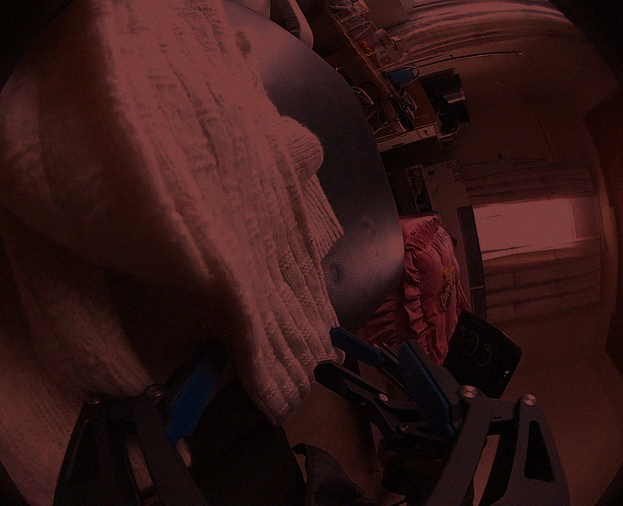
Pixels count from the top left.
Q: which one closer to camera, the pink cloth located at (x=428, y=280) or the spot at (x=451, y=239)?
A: the pink cloth located at (x=428, y=280)
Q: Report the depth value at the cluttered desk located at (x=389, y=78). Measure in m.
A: 1.21 meters
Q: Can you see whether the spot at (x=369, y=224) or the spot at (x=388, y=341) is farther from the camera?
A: the spot at (x=388, y=341)
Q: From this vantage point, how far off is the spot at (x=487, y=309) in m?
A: 2.36 meters
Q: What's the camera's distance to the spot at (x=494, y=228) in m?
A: 2.15 meters
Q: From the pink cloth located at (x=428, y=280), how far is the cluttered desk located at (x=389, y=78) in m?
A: 1.45 meters
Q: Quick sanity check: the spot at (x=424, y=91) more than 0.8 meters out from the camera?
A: yep
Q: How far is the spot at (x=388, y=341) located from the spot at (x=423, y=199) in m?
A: 2.00 meters
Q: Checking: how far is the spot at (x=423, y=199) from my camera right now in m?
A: 2.34 meters
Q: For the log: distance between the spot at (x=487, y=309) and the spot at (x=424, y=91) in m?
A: 2.54 meters
